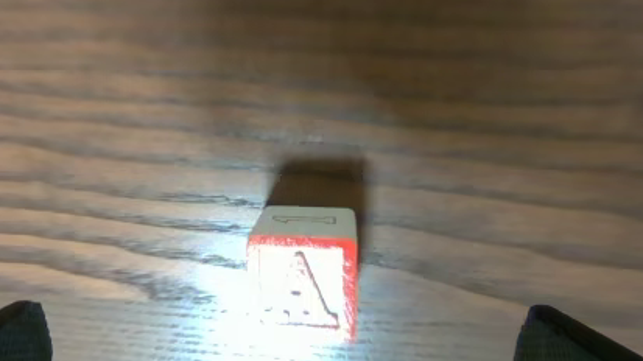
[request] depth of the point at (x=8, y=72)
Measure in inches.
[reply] 6.1 in.
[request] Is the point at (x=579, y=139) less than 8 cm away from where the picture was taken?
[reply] No.
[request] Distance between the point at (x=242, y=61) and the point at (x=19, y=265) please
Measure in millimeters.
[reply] 107 mm.
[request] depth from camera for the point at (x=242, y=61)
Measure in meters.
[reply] 0.152 m.
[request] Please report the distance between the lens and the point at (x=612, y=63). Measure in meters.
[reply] 0.149 m.
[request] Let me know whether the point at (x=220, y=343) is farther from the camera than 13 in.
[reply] No.
